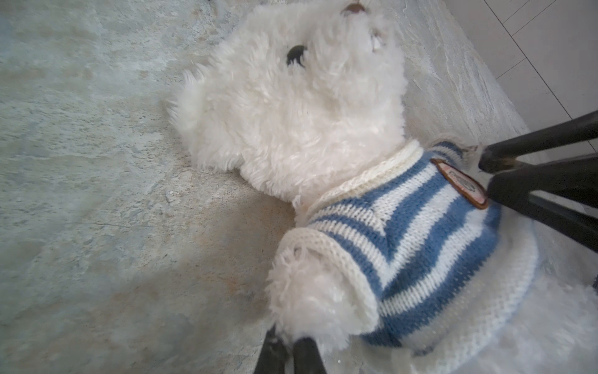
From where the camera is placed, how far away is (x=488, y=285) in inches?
3.49

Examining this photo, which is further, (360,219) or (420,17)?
(420,17)

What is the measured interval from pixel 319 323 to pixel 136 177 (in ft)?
0.442

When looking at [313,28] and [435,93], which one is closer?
[313,28]

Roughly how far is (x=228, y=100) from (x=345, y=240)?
8.9 centimetres

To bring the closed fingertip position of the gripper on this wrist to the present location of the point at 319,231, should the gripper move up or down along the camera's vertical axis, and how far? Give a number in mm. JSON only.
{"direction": "up", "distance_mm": 38}

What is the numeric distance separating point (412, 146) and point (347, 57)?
0.056 m

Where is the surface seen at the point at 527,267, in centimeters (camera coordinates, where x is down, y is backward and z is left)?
(2.8, -9.3, -10.7)

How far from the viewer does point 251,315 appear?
0.131m

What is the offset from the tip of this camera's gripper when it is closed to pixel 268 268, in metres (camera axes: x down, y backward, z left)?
(-0.006, -0.051, 0.014)

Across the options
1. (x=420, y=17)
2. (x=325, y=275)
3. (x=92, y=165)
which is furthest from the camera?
(x=420, y=17)

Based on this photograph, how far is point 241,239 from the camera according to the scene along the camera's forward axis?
14.5cm

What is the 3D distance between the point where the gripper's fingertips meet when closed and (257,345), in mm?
50

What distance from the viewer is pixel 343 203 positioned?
0.099 meters

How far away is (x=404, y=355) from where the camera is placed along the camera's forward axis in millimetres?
92

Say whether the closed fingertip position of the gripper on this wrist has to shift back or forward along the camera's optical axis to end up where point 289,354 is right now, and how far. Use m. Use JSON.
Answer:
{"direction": "back", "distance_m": 0.024}

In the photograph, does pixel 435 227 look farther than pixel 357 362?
No

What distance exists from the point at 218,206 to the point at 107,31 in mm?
155

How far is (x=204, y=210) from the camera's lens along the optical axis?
14.2cm

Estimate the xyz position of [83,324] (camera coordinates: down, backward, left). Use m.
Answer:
(0.058, -0.102, 0.101)

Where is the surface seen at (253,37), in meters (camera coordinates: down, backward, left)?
(-0.078, -0.107, 0.018)

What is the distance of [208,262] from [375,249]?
100 mm

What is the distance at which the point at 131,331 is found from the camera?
10.8 cm

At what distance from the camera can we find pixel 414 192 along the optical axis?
0.102m

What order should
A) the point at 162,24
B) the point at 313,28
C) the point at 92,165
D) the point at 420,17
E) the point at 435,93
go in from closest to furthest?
the point at 313,28, the point at 92,165, the point at 162,24, the point at 435,93, the point at 420,17

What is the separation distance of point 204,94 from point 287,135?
5.4cm

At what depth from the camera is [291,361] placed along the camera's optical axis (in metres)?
0.067
